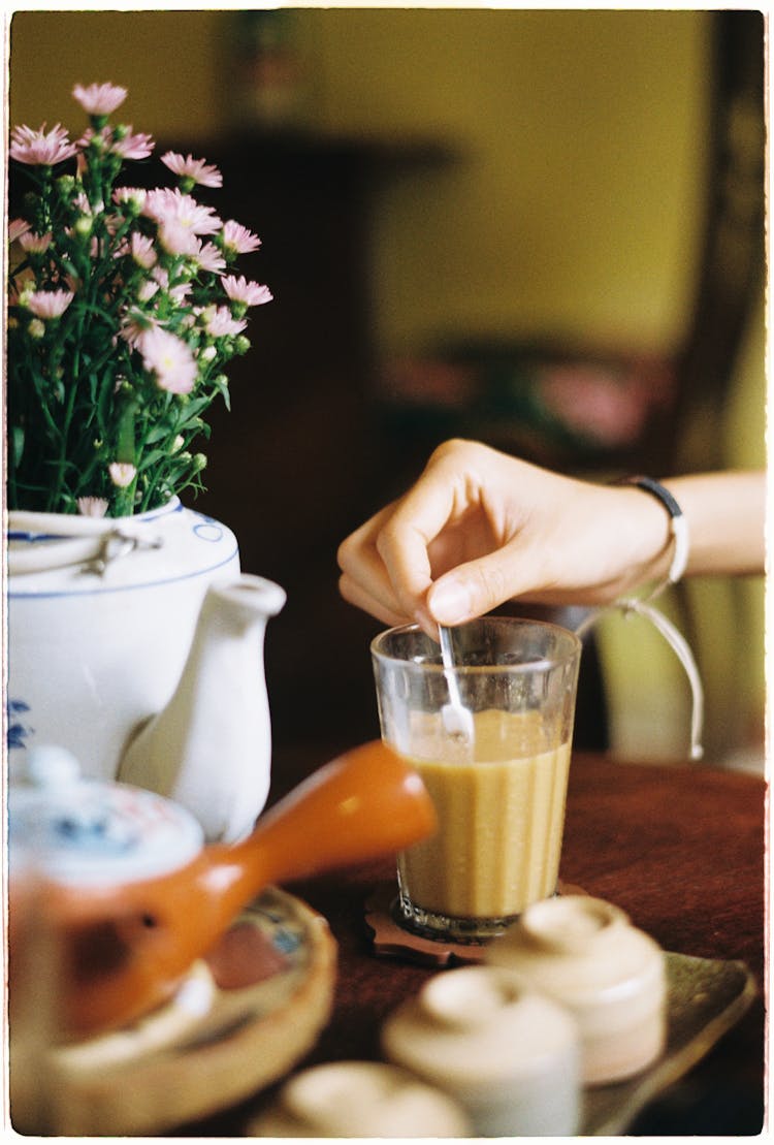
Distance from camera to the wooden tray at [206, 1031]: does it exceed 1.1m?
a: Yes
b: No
b

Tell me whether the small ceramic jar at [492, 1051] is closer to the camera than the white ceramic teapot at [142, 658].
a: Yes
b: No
a

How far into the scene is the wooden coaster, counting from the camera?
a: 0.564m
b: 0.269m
a

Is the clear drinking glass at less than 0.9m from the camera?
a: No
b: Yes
b

